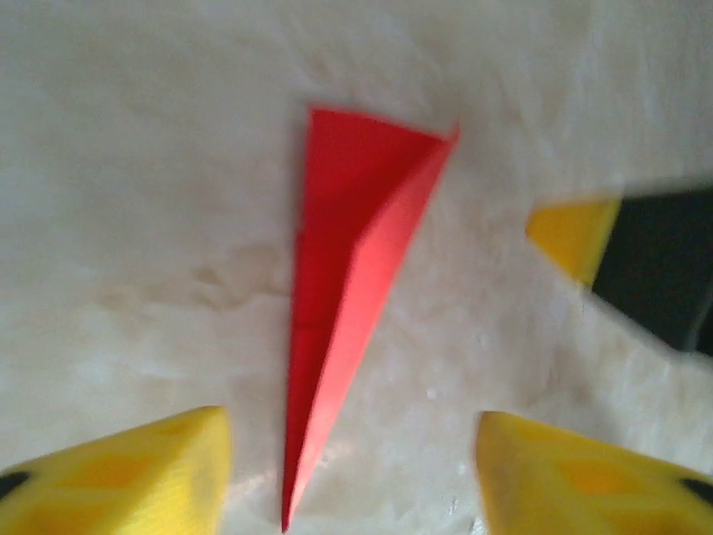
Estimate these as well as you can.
Question: For the TCP to reach the red paper plane, what translation is needed in the TCP frame? Roughly is fine.
Answer: Right by 0.01 m; up by 0.02 m; forward by 0.15 m

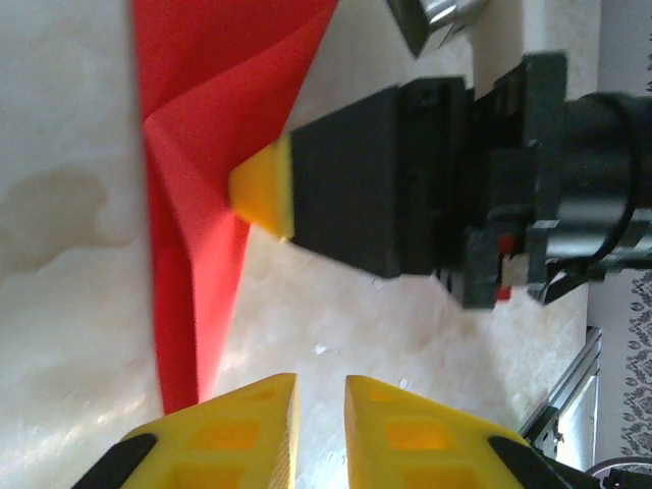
Question: For the TCP to reach the red paper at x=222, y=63, what translation is needed in the TCP frame? Roughly is fine.
Answer: Left by 0.04 m; up by 0.07 m; forward by 0.09 m

